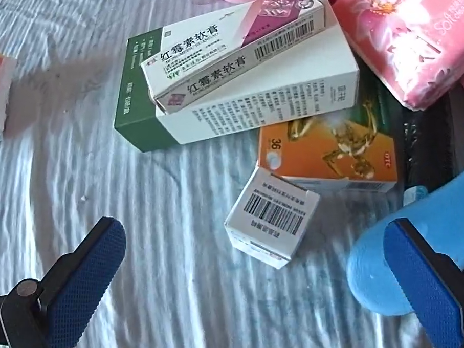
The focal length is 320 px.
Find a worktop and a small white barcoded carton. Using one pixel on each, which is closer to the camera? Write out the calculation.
Worktop: pixel (56, 188), depth ≈ 18.4 cm
Small white barcoded carton: pixel (272, 221), depth ≈ 12.0 cm
Compare the depths: 12.0 < 18.4
Answer: small white barcoded carton
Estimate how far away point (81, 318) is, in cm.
7.0
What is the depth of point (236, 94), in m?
0.16
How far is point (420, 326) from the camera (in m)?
0.15
